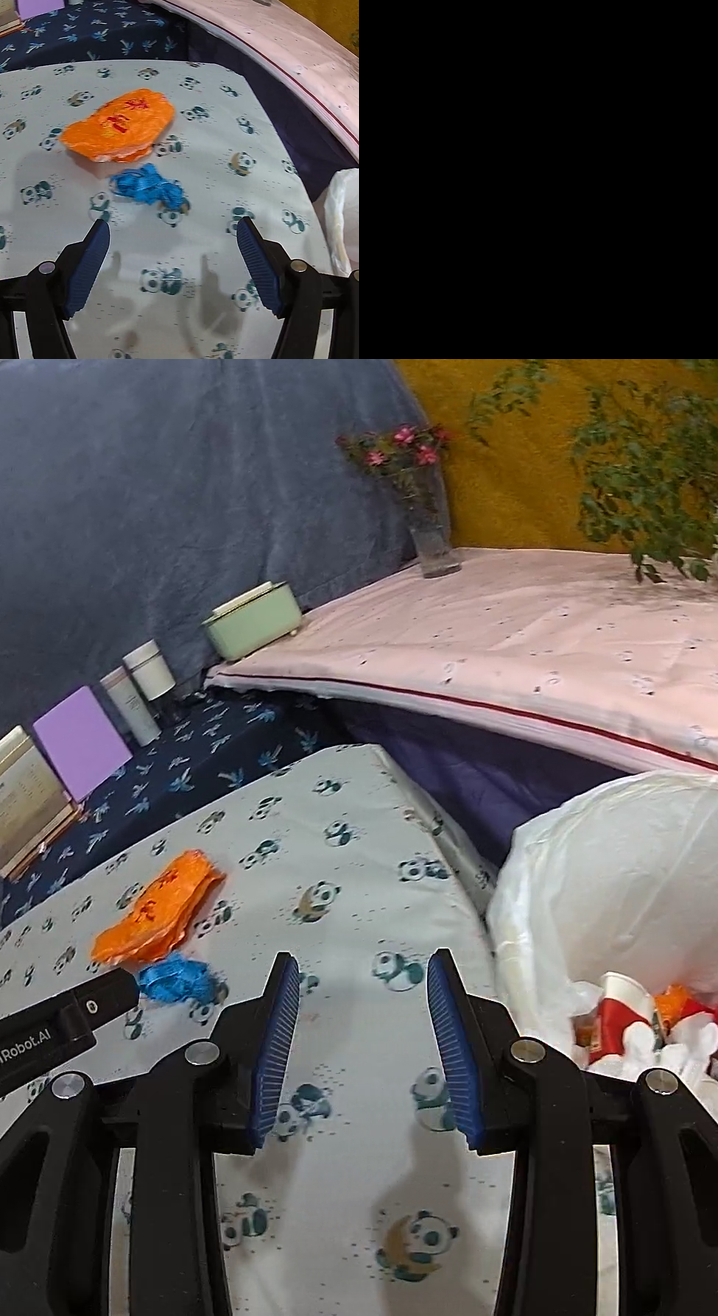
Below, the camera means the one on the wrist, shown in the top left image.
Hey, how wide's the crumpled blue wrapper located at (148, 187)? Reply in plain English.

A grasp on the crumpled blue wrapper located at (148, 187) requires a jaw opening of about 0.036 m.

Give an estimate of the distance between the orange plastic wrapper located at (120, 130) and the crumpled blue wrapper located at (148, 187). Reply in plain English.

The actual distance between the orange plastic wrapper located at (120, 130) and the crumpled blue wrapper located at (148, 187) is close to 0.076 m.

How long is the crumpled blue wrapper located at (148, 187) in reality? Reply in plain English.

At its longest, the crumpled blue wrapper located at (148, 187) measures roughly 0.068 m.

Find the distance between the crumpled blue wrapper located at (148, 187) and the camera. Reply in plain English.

By my estimate, the crumpled blue wrapper located at (148, 187) is 0.205 m from the camera.

